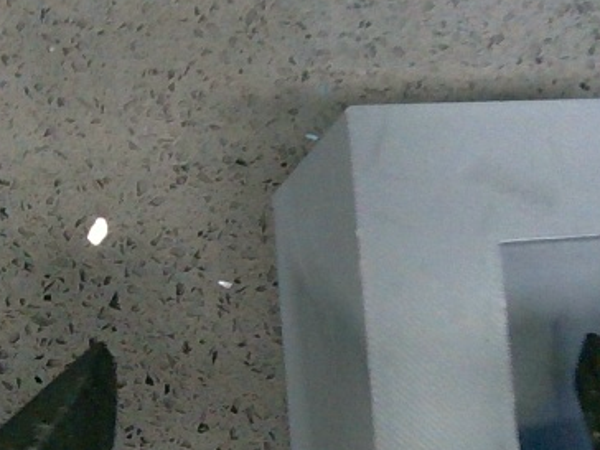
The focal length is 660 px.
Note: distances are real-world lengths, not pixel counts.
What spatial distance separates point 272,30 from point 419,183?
0.315 ft

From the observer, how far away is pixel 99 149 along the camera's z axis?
16.0cm

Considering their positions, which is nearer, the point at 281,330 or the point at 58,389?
the point at 58,389

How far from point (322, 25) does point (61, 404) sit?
0.12 metres

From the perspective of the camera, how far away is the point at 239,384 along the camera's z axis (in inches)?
6.28

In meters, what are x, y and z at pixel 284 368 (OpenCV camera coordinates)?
(-0.004, 0.035, 0.161)

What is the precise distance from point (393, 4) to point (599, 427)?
12.2 cm

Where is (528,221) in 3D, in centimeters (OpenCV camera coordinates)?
(3.1, 0.0, 9.1)

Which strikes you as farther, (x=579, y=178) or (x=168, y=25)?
(x=168, y=25)

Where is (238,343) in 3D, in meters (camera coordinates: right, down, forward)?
(-0.015, 0.029, 0.160)

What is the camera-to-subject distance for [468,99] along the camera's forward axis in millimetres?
179

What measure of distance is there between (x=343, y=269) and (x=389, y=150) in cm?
1.8

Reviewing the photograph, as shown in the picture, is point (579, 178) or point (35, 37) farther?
point (35, 37)

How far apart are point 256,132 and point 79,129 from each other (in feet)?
0.14

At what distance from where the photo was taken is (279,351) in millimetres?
162

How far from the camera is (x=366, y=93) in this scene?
174 millimetres

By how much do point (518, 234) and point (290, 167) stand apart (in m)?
0.09

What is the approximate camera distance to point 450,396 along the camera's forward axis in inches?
3.42

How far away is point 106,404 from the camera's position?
0.308 ft

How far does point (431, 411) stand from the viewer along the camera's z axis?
86 mm

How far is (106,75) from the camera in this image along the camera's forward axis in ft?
0.53
